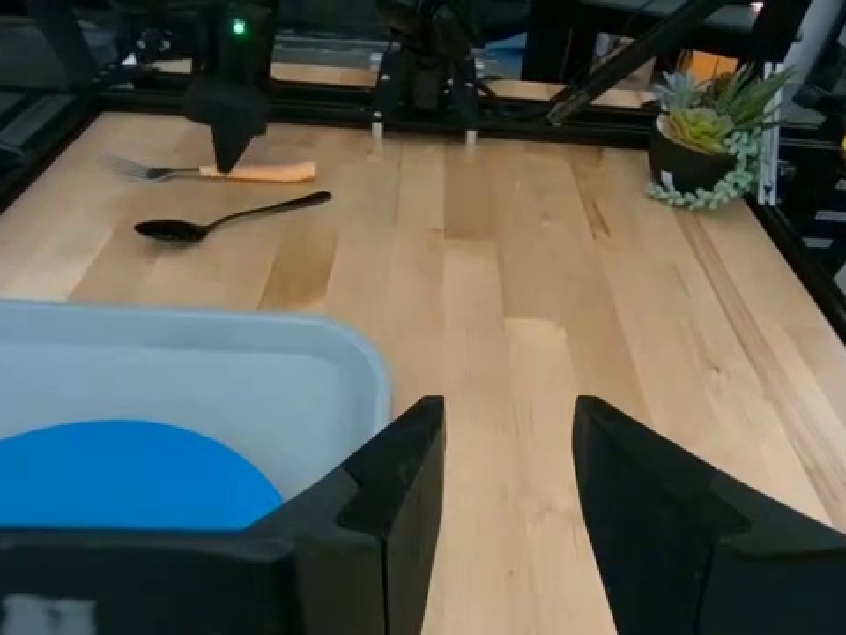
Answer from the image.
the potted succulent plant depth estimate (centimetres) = 58.3
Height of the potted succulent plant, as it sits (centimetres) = 11.0
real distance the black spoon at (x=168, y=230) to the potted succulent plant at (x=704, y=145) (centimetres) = 51.8
